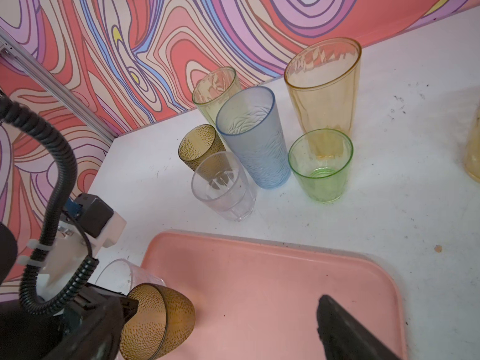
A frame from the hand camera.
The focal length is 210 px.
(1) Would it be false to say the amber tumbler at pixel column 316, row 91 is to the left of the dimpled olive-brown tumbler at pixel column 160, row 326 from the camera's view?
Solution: yes
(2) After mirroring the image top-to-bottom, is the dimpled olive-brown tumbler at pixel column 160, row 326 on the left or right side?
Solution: left
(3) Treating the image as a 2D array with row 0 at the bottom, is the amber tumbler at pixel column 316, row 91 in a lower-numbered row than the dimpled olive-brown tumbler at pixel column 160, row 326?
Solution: no
